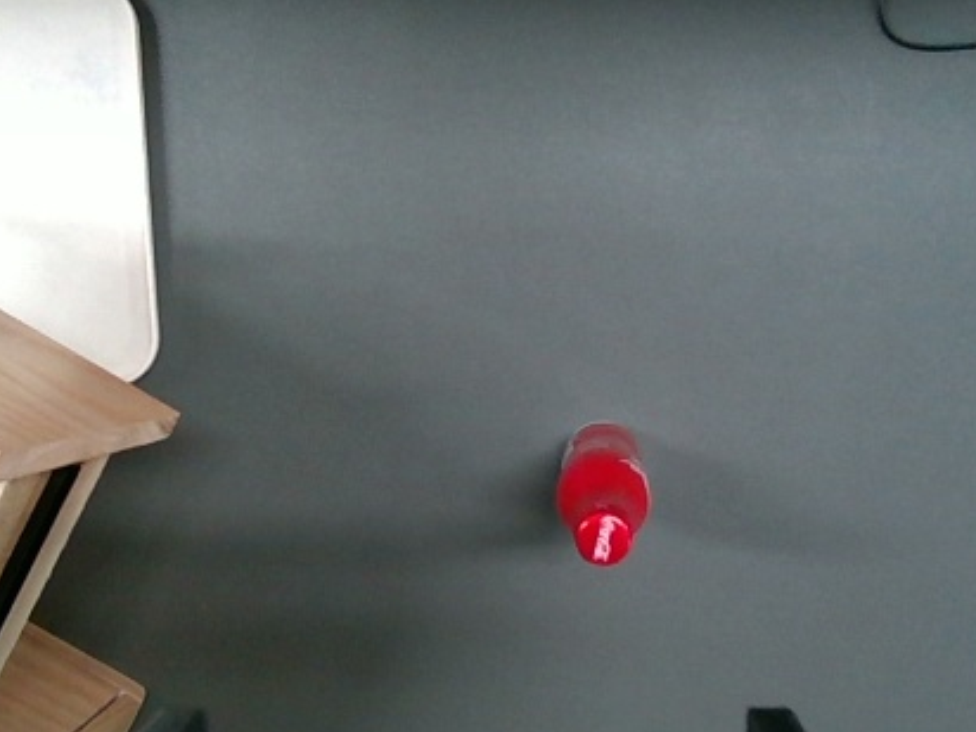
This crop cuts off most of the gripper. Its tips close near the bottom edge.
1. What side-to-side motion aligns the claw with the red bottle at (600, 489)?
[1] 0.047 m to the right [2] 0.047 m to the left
[1] 0.047 m to the right
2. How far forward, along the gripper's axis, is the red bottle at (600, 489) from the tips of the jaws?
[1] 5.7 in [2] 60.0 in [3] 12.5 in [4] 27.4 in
[3] 12.5 in
